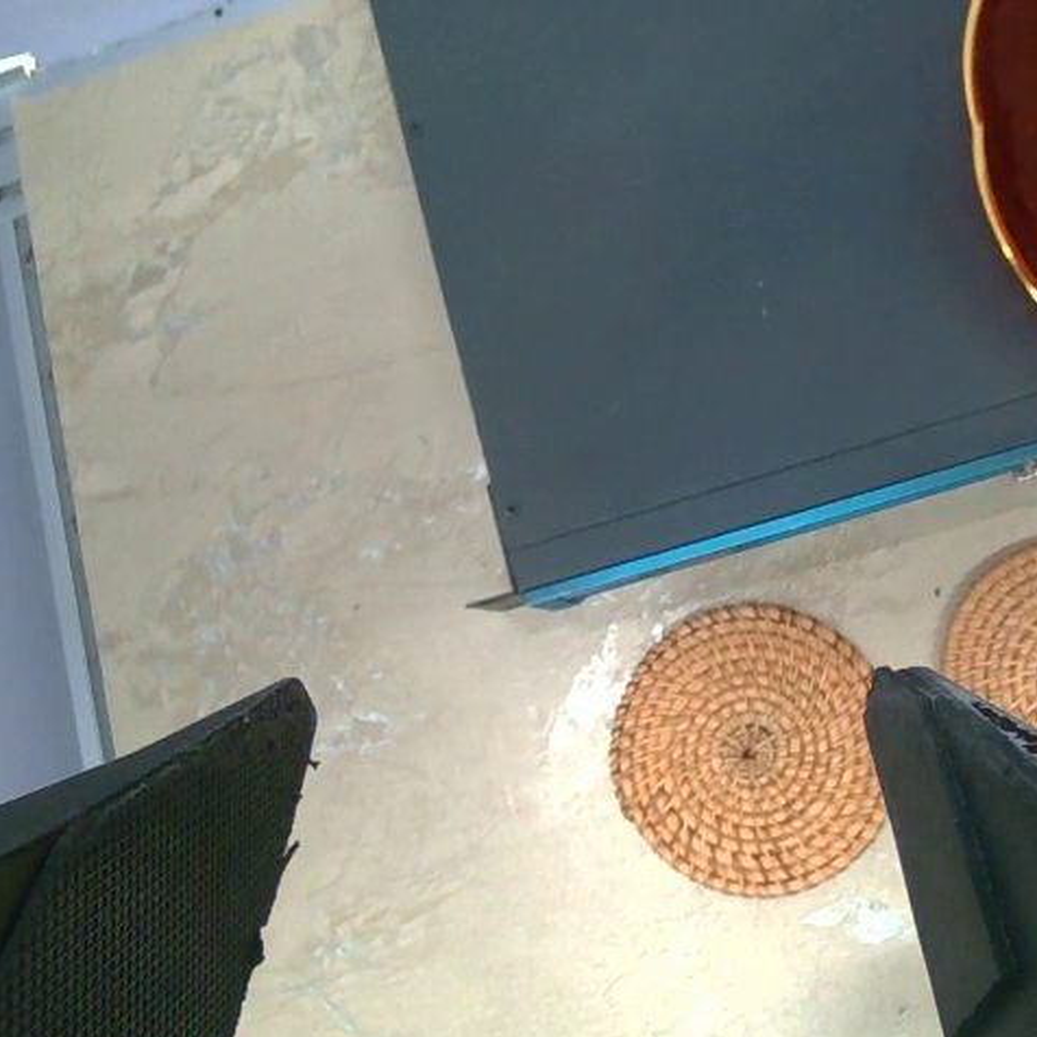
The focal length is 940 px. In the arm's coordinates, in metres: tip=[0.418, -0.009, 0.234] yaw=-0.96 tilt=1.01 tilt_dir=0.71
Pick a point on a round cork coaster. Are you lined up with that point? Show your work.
Round cork coaster: at (739, 757)
Where the gripper would land if lowered vertically: (718, 690)
Error right in the picture ≈ 0.008 m
Error up in the picture ≈ -0.024 m
Picture right, in the arm's axes = (cos(yaw), sin(yaw)) = (cos(-0.96), sin(-0.96)) = (0.574, -0.819)
Picture up, in the arm's axes = (-sin(yaw), cos(yaw)) = (0.819, 0.574)
Move = error right · picture right + error up · picture up = 0.008 · (0.574, -0.819) + (-0.024) · (0.819, 0.574) = (-0.015, -0.020) m
New position = tip + move = (0.418, -0.009) + (-0.015, -0.020) = (0.403, -0.029) m
Length of the move = √((-0.015)² + (-0.020)²) = 0.025 m
Lined up (within 0.02 m)? 0.025 ≥ 0.02, so no
